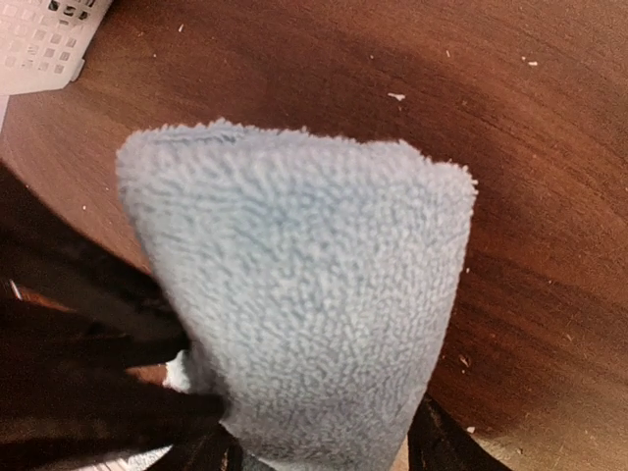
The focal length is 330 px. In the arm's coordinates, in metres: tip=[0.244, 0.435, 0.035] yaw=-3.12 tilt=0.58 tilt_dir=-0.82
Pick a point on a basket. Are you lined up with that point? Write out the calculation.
Basket: at (55, 46)
Going straight down, the gripper lands at: (324, 411)
Gap right in the image ≈ -0.180 m
Gap up in the image ≈ 0.183 m
Image right, in the arm's axes = (cos(yaw), sin(yaw)) = (cos(-3.12), sin(-3.12)) = (-1.000, -0.022)
Image up, in the arm's axes = (-sin(yaw), cos(yaw)) = (0.022, -1.000)
Move = gap right · image right + gap up · image up = -0.180 · (-1.000, -0.022) + 0.183 · (0.022, -1.000) = (0.184, -0.179) m
Goal = tip + move = (0.244, 0.435) + (0.184, -0.179) = (0.428, 0.256) m
Length of the move = √(0.184² + (-0.179)²) = 0.257 m
Lined up (within 0.02 m)? 0.257 ≥ 0.02, so no
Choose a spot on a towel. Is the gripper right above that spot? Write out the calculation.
Towel: at (306, 252)
Going straight down, the gripper lands at: (324, 411)
Gap right in the image ≈ 0.015 m, after correcting for the viewing angle (in raw pixels, the point is left of the landing spot)
Gap up in the image ≈ 0.051 m
Image right, in the arm's axes = (cos(yaw), sin(yaw)) = (cos(-3.12), sin(-3.12)) = (-1.000, -0.022)
Image up, in the arm's axes = (-sin(yaw), cos(yaw)) = (0.022, -1.000)
Move = gap right · image right + gap up · image up = 0.015 · (-1.000, -0.022) + 0.051 · (0.022, -1.000) = (-0.014, -0.051) m
Goal = tip + move = (0.244, 0.435) + (-0.014, -0.051) = (0.230, 0.384) m
Length of the move = √((-0.014)² + (-0.051)²) = 0.053 m
Lined up (within 0.02 m)? 0.053 ≥ 0.02, so no
